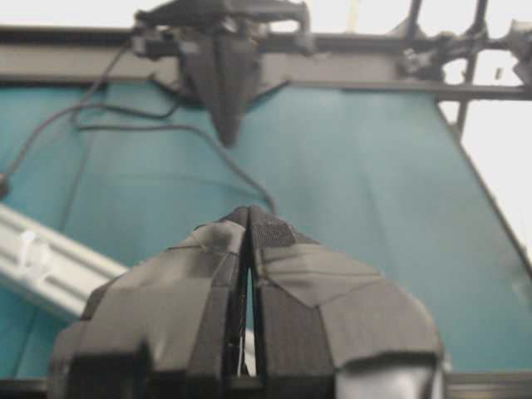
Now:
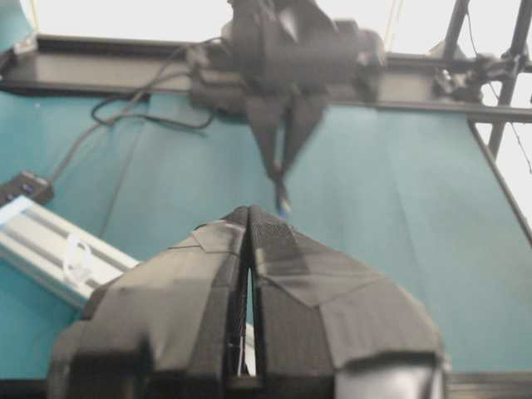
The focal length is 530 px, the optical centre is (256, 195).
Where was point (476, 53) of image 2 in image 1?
[436, 32]
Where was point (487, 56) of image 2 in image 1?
[447, 34]
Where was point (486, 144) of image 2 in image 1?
[452, 123]
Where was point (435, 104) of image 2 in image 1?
[399, 84]
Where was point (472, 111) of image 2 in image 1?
[436, 90]
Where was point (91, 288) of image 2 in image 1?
[53, 285]
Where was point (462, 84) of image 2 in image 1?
[425, 63]
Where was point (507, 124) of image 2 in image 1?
[473, 102]
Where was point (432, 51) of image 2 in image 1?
[392, 31]
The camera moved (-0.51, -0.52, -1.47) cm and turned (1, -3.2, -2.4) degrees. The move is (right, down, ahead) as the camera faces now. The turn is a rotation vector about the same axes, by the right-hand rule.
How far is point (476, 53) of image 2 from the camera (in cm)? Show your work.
Match in image 1: (436, 32)
Lens distortion: small
Corrected for the turn = (436, 32) rotated by (-1, 3.2, 2.4) degrees = (475, 47)
Shift in y = 47 - 53 = -6 px, too small to triangulate
Estimated depth ≈ 84.4 cm
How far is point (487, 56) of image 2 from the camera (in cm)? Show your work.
Match in image 1: (447, 34)
Lens distortion: small
Corrected for the turn = (447, 34) rotated by (-1, 3.2, 2.4) degrees = (487, 49)
Shift in y = 49 - 56 = -7 px, too small to triangulate
Estimated depth ≈ 82.6 cm
